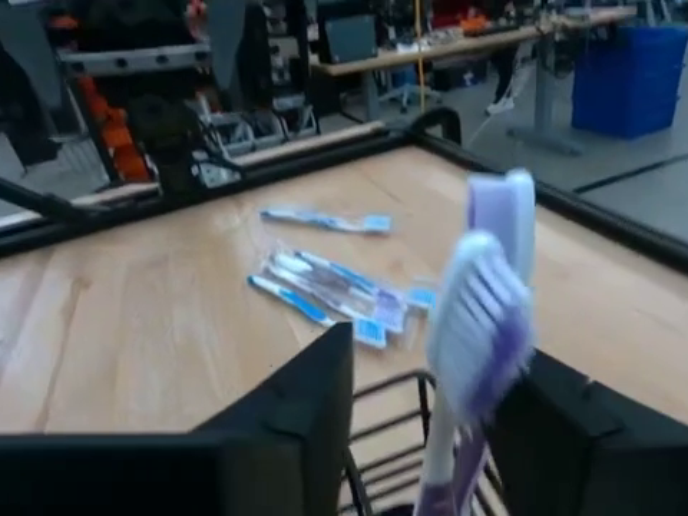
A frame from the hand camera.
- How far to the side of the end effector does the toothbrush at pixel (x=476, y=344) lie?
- right 0.8 centimetres
